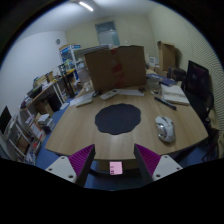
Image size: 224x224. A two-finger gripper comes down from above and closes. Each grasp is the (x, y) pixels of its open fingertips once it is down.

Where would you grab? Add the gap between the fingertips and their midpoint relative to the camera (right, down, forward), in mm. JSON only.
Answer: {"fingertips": [[154, 129], [175, 130]], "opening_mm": 87, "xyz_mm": [194, 68, 273]}

